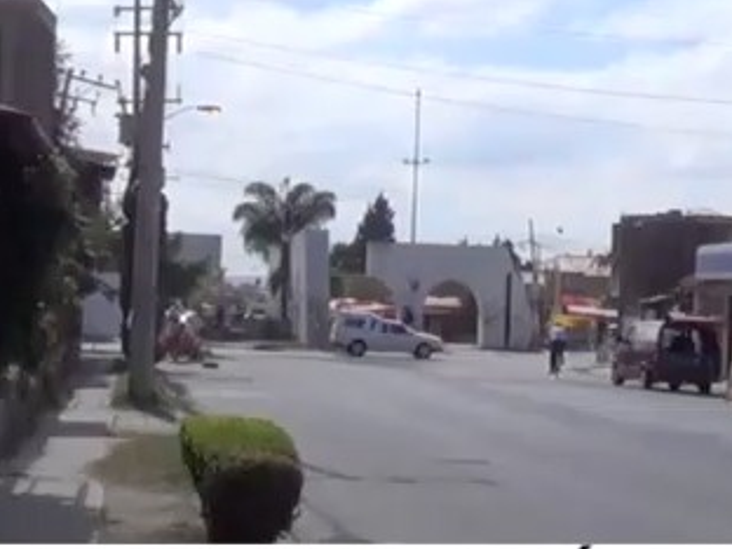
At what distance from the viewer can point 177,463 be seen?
72.5ft

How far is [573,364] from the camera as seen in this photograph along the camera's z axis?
72189 millimetres

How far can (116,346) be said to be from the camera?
79.1 meters

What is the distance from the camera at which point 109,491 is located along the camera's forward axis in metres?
19.3

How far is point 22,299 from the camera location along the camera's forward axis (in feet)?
65.8

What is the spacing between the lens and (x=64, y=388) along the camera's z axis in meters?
35.8

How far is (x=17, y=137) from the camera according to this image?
16.8 m

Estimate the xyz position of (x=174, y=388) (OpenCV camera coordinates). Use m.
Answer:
(-3.53, 2.10, 41.15)

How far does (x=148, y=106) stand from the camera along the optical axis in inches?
1355

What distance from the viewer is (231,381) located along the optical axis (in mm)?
47519
